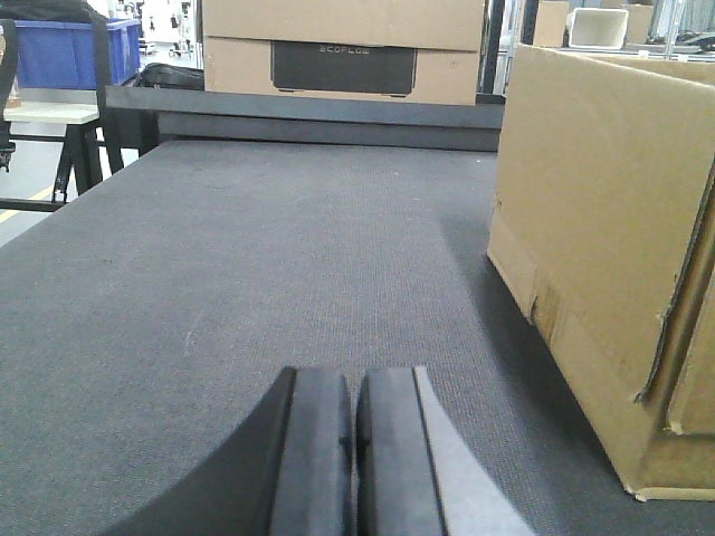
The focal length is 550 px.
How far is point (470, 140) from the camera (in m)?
0.95
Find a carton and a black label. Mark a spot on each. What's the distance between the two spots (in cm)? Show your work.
Carton: at (608, 235), depth ~ 29.5 cm
Black label: at (345, 50), depth ~ 91.1 cm
Difference across the image ~ 34.3 cm
Depth difference = 91.1 - 29.5 = 61.6 cm
Distance = sqrt(difference across the image**2 + depth difference**2) = sqrt(34.3**2 + 61.6**2) = 70.5 cm
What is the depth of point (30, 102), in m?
1.33
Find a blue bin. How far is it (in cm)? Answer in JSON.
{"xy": [83, 55], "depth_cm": 132.0}
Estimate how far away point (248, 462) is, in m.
0.08
